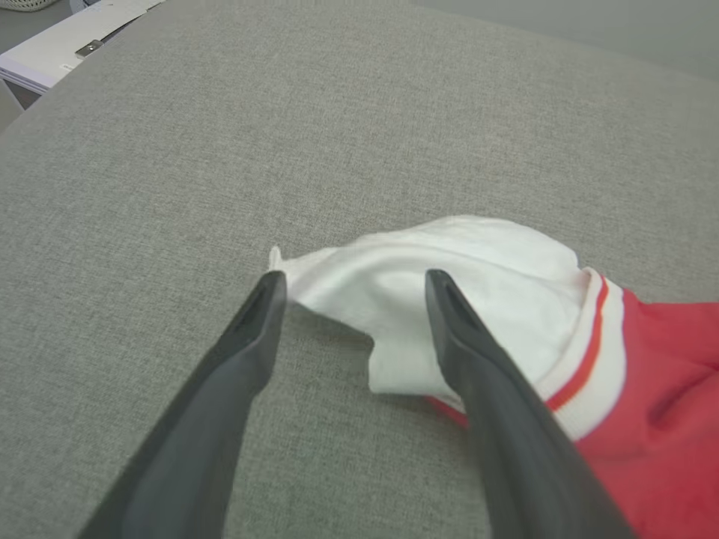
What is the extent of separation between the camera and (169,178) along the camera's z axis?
188 millimetres

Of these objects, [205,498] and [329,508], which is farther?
[329,508]

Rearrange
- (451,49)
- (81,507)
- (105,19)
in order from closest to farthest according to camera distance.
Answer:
(81,507) → (451,49) → (105,19)

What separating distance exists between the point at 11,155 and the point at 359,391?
241 millimetres

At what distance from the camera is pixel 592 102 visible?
0.825 feet

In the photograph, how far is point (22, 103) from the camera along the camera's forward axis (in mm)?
563

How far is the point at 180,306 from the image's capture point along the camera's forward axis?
15.5 centimetres

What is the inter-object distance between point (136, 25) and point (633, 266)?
0.39 m

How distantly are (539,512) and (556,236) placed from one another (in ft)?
0.53

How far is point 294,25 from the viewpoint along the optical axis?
27.3cm

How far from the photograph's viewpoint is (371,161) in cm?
20.2

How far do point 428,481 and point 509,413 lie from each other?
87mm

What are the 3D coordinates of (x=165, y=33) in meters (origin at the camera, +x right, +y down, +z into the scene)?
(-0.148, -0.181, 0.261)

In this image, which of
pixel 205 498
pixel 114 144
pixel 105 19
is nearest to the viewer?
pixel 205 498

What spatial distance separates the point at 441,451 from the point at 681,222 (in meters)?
0.18

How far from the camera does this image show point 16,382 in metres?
0.14

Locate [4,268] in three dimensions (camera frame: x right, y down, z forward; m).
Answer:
(-0.166, 0.000, 0.157)

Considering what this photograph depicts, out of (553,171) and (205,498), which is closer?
(205,498)

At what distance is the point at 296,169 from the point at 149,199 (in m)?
0.08

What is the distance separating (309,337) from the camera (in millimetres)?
154

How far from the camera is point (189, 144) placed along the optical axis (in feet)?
0.66

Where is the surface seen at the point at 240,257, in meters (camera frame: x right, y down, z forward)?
(-0.055, -0.006, 0.168)

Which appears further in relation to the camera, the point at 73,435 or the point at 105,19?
the point at 105,19
